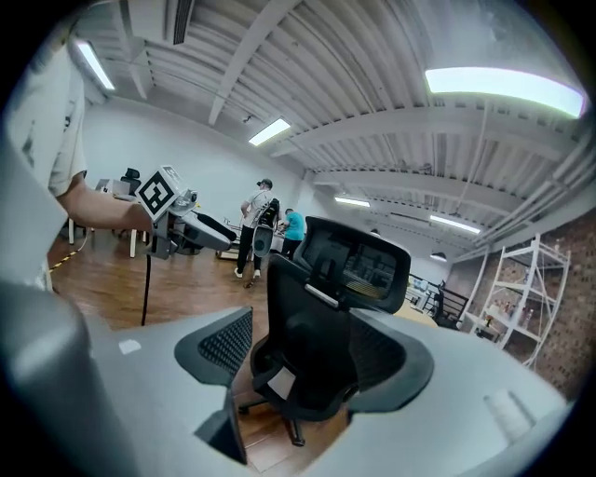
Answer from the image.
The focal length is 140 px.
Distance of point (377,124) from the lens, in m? ~1.427m
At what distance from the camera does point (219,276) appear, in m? ~2.019m
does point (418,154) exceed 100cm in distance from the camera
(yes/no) yes
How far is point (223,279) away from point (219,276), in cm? ~10.1cm
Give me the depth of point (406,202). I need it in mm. ~3850mm
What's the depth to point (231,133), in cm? ~275.0cm
